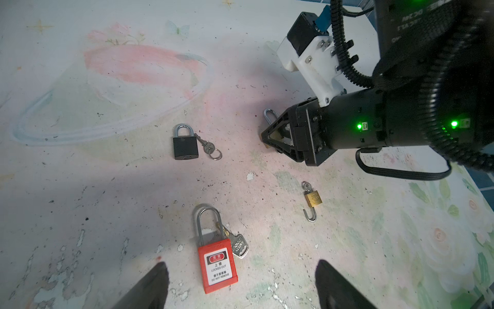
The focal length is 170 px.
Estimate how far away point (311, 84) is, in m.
0.197
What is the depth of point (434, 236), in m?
0.323
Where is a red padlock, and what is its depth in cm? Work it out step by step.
Location: (218, 269)
Endpoints: (198, 252), (231, 245)
Apparent size = √((231 - 198)² + (252 - 245)²) = 34 px
Actual size ≈ 3.8 cm
Distance = focal length · actual size / apparent size = 170 · 3.8 / 34 = 19.0 cm
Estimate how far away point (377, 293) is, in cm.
25.8
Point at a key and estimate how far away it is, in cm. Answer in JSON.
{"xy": [239, 242], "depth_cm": 22.8}
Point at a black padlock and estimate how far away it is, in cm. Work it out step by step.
Location: (186, 150)
Endpoints: (173, 142), (196, 140)
Apparent size = √((196 - 173)² + (142 - 140)²) = 23 px
Actual size ≈ 3.1 cm
Distance = focal length · actual size / apparent size = 170 · 3.1 / 23 = 22.9 cm
